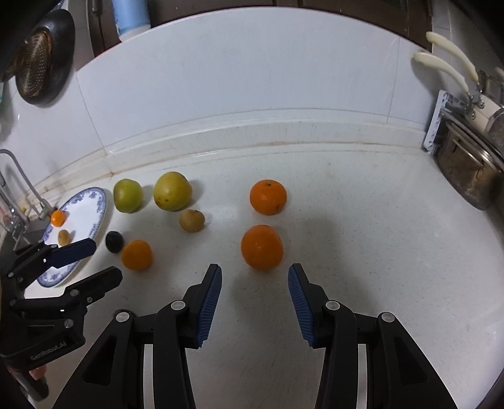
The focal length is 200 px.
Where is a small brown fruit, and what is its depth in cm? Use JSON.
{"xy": [192, 221], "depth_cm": 19.6}
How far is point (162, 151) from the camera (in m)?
0.31
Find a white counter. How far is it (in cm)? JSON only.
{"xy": [362, 251], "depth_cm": 17.9}
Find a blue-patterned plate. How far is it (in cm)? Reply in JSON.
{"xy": [94, 204], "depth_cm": 25.3}
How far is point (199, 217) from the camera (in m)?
0.20
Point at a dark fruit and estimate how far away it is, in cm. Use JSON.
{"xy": [113, 241], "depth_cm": 18.8}
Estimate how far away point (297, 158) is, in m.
0.29
